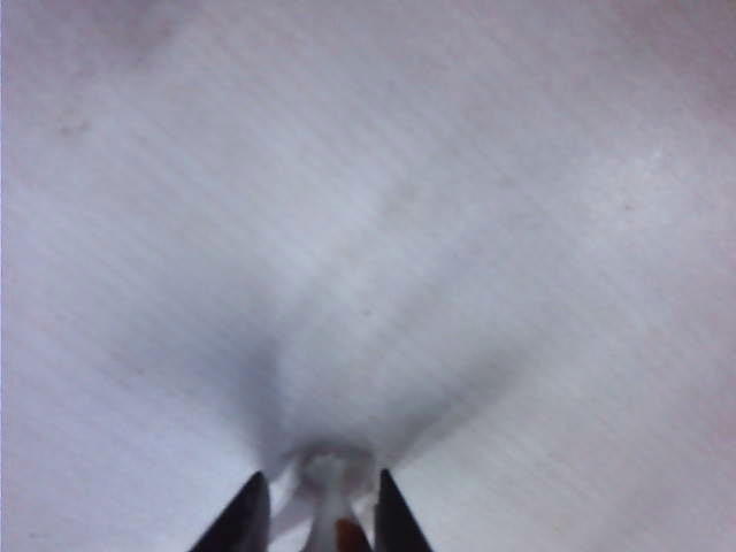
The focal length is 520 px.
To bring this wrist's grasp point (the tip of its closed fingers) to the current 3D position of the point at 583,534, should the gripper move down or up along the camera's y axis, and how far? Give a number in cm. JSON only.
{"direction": "down", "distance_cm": 2.0}

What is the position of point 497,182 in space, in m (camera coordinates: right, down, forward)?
(0.020, -0.015, 0.087)

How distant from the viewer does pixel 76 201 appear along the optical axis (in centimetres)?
8.5

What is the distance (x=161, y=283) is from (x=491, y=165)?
6.0 centimetres

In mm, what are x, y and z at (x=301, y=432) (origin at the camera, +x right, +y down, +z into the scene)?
(-14, 31, 103)

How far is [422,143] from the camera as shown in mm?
84

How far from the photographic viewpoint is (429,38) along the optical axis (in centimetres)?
7.9

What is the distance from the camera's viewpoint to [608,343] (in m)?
0.099

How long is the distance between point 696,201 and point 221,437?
97 mm

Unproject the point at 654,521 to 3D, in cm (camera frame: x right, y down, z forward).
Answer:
(6.1, 5.4, 11.5)

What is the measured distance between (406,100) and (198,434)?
0.240 ft

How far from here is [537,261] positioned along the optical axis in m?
0.092

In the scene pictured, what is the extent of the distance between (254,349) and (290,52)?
0.051 meters

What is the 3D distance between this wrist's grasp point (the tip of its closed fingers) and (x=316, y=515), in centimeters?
1.6

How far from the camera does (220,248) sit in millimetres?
89

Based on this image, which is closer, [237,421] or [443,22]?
[443,22]

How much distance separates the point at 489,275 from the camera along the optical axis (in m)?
0.093

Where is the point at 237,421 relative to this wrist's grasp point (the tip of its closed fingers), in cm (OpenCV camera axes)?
(-1.8, -0.9, 0.6)

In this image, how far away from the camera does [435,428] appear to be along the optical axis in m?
0.104

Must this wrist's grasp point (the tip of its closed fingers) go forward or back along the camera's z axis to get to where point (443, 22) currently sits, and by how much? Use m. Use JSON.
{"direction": "back", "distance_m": 0.018}

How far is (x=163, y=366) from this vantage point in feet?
0.317

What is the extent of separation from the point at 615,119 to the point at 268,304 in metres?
0.066

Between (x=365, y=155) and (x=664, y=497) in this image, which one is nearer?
(x=365, y=155)

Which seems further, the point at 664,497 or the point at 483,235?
the point at 664,497
